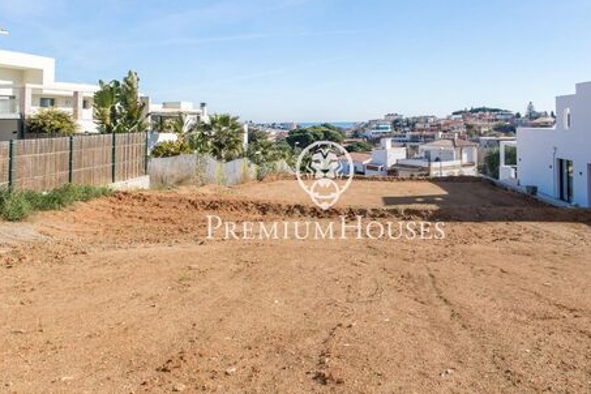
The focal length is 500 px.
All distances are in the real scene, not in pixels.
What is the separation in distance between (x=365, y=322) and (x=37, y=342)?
11.6 feet

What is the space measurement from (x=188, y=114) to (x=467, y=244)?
2624cm

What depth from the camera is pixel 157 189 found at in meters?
19.9

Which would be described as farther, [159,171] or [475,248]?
[159,171]

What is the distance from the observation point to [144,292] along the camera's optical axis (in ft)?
23.8

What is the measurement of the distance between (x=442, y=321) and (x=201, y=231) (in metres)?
7.81

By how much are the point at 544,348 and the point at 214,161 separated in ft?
65.2

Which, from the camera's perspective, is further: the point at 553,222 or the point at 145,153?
the point at 145,153

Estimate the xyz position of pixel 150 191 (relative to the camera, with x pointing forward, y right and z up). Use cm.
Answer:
(1886, -529, 22)

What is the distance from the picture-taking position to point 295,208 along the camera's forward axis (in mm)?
15995

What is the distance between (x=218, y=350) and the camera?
16.9 feet

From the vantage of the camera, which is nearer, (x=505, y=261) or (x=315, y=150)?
(x=505, y=261)

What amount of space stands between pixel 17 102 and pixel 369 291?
20.5 m

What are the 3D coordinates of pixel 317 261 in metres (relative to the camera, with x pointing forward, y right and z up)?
(9.20, 0.41, -1.18)

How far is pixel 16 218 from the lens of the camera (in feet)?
39.6

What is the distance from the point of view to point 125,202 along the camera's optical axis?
620 inches

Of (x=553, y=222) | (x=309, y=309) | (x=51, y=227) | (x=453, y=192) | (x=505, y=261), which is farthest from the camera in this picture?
(x=453, y=192)

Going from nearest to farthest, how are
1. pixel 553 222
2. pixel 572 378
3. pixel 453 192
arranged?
pixel 572 378
pixel 553 222
pixel 453 192

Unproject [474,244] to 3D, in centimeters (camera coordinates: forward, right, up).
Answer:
(1105, 399, -106)

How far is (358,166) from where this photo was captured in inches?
2453

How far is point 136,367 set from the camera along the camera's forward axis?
4.77 meters

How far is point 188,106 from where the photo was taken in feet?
147

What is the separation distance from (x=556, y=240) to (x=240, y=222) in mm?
8036
